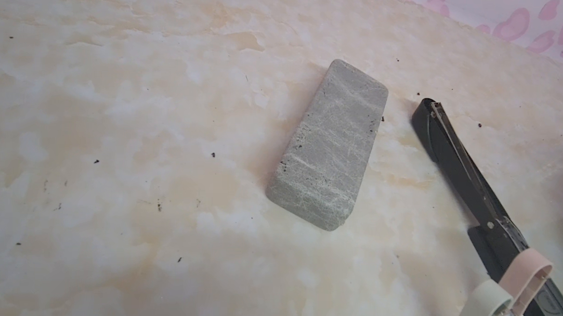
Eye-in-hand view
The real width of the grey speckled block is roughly 6.3 centimetres.
